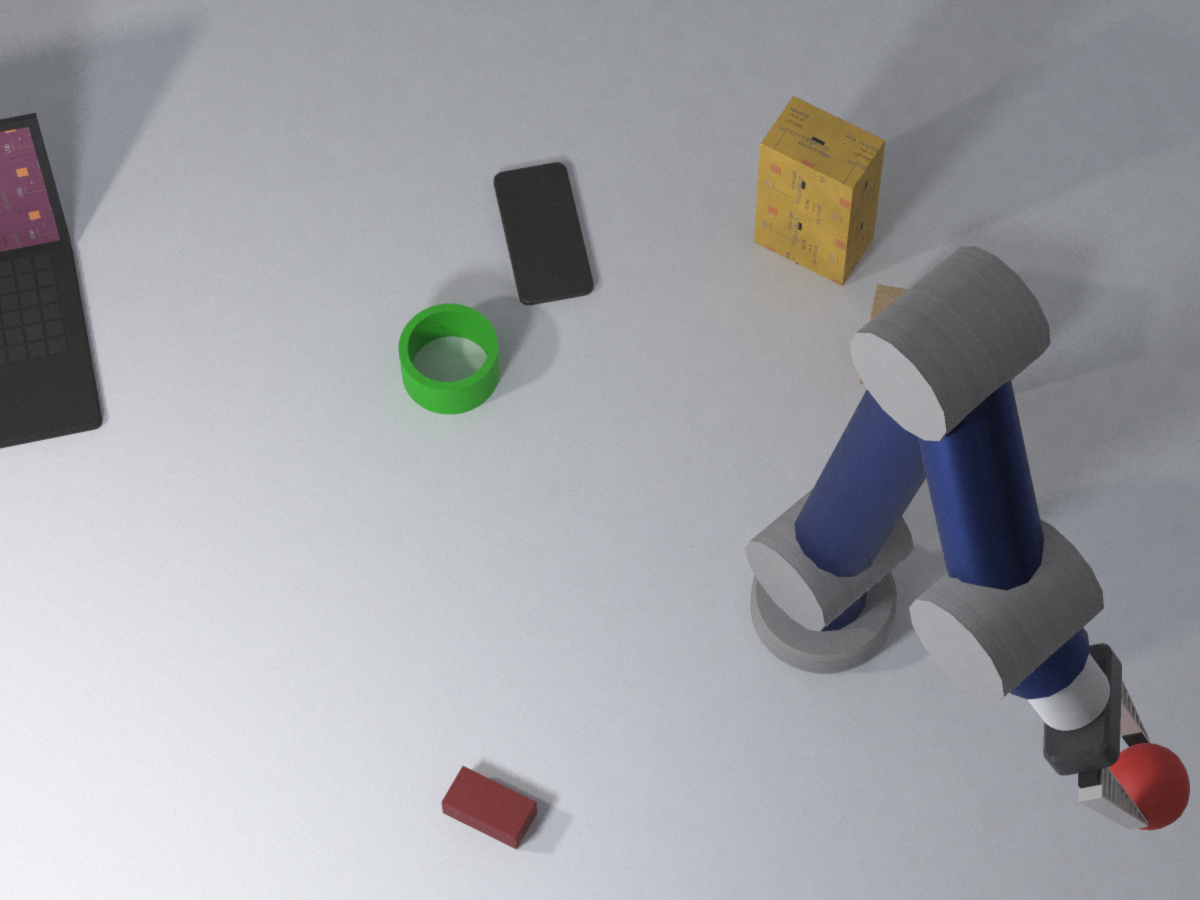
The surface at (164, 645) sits 2.97m from the camera.
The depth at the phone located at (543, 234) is 3.16m.
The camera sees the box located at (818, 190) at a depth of 3.02m.
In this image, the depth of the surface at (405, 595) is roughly 2.99m.
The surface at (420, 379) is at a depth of 3.04m.
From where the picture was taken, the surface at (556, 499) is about 3.03m away.
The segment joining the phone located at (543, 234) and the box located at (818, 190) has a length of 0.29m.
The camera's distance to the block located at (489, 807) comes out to 2.86m.
